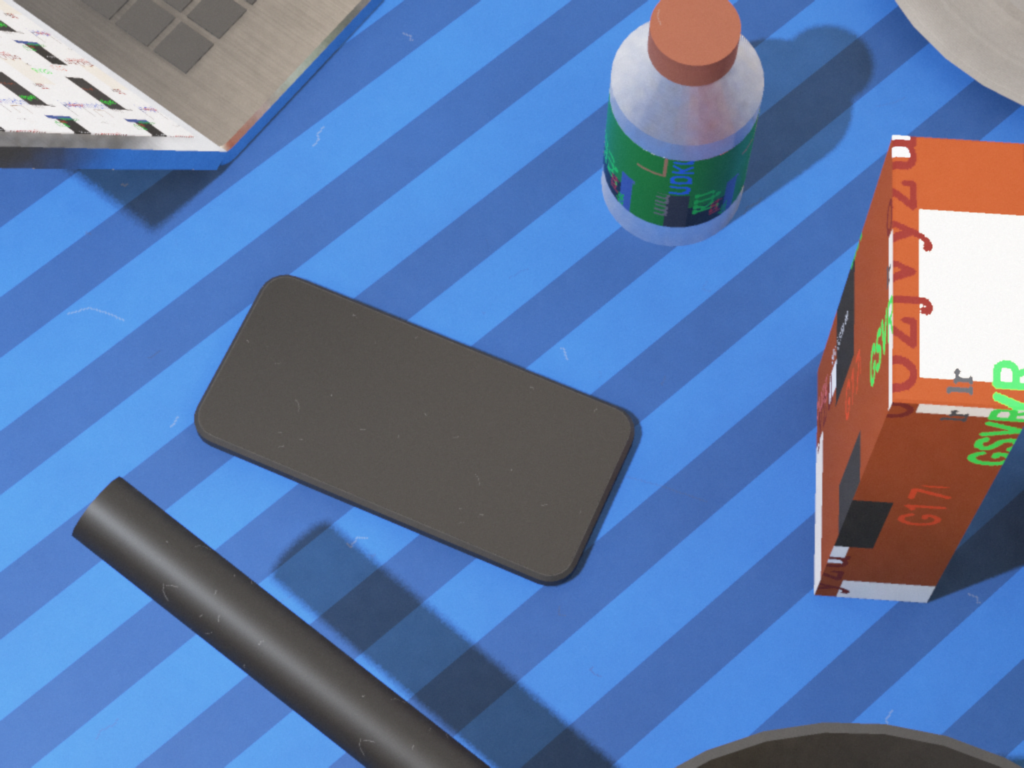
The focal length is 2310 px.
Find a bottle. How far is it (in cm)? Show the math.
Position in the image: (681, 122)
Edge pixels: (607, 114), (755, 128)
Span in the image = sqrt((755 - 607)**2 + (128 - 114)**2) = 149 px
Actual span ~ 5.1 cm
Distance from the camera = focal length * actual span / span in the image = 2310 * 5.1 / 149 = 79.1 cm
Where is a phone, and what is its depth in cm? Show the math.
Position in the image: (416, 429)
Edge pixels: (228, 348), (603, 506)
Span in the image = sqrt((603 - 228)**2 + (506 - 348)**2) = 407 px
Actual span ~ 14.4 cm
Distance from the camera = focal length * actual span / span in the image = 2310 * 14.4 / 407 = 81.7 cm
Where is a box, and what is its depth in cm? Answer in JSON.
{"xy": [921, 368], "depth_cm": 64.0}
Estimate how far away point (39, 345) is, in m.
0.827
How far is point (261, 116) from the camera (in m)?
0.854
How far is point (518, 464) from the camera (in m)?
0.801
